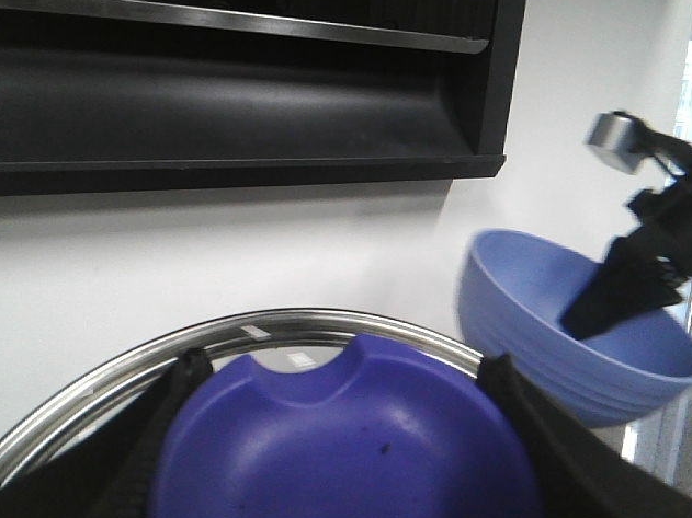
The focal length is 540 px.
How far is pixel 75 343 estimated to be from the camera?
18.06 inches

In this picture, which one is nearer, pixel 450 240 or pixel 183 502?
pixel 183 502

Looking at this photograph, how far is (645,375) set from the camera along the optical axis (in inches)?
10.35

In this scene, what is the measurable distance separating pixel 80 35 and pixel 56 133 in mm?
69

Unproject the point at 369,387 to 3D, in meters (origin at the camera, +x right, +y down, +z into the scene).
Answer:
(0.004, 0.022, 0.095)

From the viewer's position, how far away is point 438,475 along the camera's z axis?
0.09 m

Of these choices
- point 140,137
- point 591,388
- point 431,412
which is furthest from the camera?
point 140,137

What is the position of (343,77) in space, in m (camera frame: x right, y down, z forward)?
(-0.002, -0.159, 0.467)

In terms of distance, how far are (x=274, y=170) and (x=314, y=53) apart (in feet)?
0.35

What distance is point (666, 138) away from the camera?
1.139 feet

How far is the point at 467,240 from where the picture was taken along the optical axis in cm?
63.0

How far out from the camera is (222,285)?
1.663 ft

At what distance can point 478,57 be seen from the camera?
47.2cm

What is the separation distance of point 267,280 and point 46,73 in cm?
25.2

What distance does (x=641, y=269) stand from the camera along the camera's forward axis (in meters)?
0.34

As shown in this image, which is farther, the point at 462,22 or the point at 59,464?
the point at 462,22

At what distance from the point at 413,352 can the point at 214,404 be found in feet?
0.12

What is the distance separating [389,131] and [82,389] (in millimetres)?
389

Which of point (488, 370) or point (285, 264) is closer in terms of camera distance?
point (488, 370)

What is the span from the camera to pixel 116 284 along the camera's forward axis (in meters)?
0.46

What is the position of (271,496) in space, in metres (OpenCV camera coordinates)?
(-0.012, 0.037, 0.087)

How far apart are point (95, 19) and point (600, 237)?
0.64 metres

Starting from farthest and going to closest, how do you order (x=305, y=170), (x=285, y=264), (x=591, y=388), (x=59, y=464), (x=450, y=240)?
(x=450, y=240)
(x=285, y=264)
(x=305, y=170)
(x=591, y=388)
(x=59, y=464)
